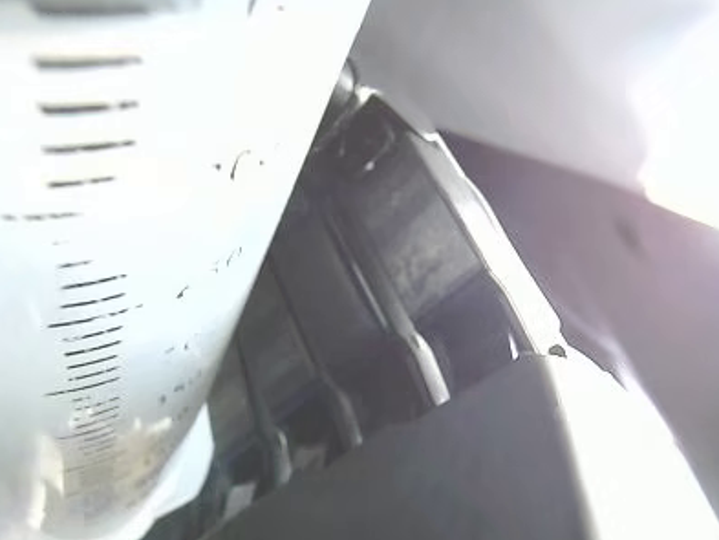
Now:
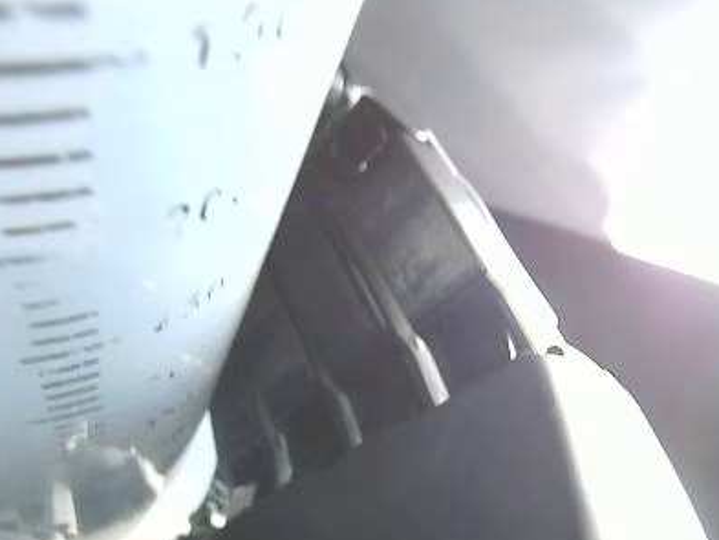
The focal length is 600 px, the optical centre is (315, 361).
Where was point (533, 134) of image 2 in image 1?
[573, 69]
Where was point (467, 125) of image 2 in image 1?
[501, 58]
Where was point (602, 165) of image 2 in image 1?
[646, 106]
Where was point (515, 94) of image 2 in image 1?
[558, 22]
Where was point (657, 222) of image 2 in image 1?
[699, 172]
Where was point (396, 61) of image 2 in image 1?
out of view
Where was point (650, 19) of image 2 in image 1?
out of view
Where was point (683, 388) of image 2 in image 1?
[708, 353]
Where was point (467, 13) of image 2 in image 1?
out of view
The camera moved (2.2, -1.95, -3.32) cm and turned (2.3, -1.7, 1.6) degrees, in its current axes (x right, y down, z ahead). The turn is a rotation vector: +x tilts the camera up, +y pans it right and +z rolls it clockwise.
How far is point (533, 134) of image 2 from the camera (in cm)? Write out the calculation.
Match in image 1: (573, 69)
Lens distortion: small
With the camera's turn undone = (573, 69) rotated by (-2.3, 1.7, -1.6) degrees = (581, 87)
Shift in x = 581 - 533 = 48 px
Pixels from centre = 581 - 315 = 266 px
Depth = (focal length · move right - pixels from centre · move ahead) / shift = (600 · 2.2 - 266 · (-3.32)) / 48 = (1320 - (-883.12)) / 48 = 2203.12 / 48 = 45.9 cm
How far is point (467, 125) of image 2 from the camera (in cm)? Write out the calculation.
Match in image 1: (501, 58)
Lens distortion: small
With the camera's turn undone = (501, 58) rotated by (-2.3, 1.7, -1.6) degrees = (509, 80)
Shift in y = 80 - 125 = -45 px
Pixels from centre = 80 - 361 = -281 px
Depth = (focal length · move down - pixels from centre · move ahead) / shift = (600 · (-1.95) - (-281) · (-3.32)) / (-45) = (-1170 - 932.92) / (-45) = -2102.92 / (-45) = 46.7 cm
